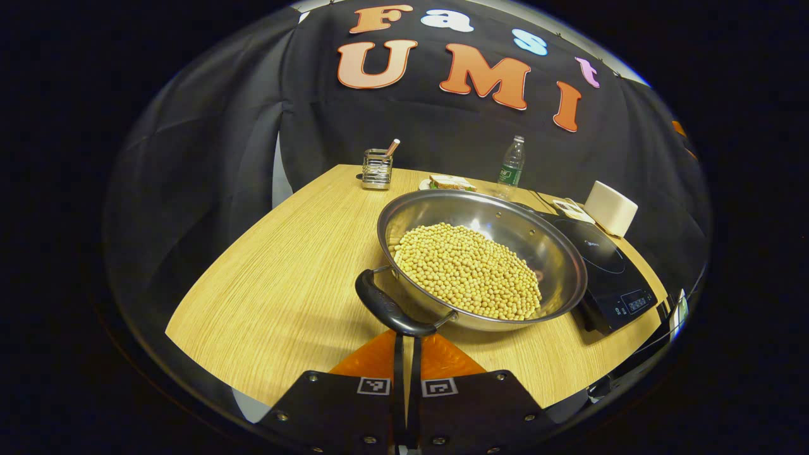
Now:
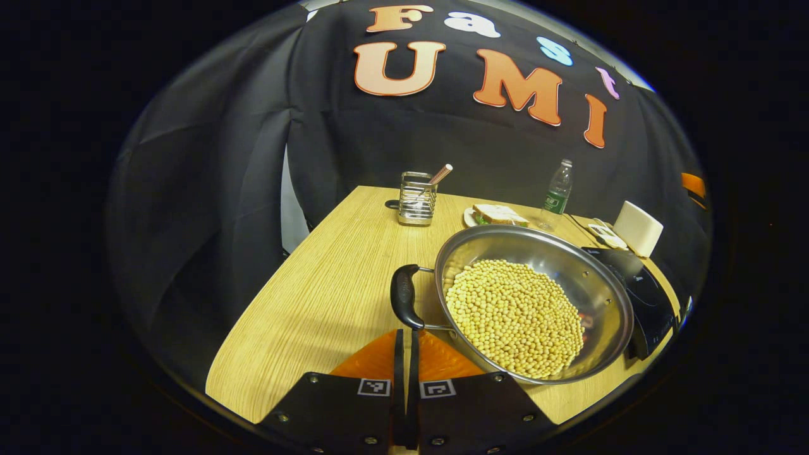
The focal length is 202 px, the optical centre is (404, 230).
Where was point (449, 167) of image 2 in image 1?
[397, 141]
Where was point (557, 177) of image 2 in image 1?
[511, 152]
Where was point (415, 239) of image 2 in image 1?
[374, 199]
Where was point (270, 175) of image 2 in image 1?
[264, 158]
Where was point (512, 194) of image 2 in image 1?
[477, 172]
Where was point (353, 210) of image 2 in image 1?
[328, 180]
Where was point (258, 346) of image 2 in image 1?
[239, 262]
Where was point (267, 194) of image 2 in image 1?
[261, 174]
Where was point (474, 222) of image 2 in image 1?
[427, 188]
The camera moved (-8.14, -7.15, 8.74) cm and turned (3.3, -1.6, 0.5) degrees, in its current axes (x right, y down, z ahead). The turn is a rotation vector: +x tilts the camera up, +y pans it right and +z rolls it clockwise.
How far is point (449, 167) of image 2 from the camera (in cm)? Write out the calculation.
Same point in image 1: (397, 141)
Lens distortion: too large to triangulate
Depth by eye ≈ 32.3 cm
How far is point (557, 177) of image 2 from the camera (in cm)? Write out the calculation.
Same point in image 1: (511, 152)
Lens distortion: too large to triangulate
Depth by eye ≈ 39.1 cm
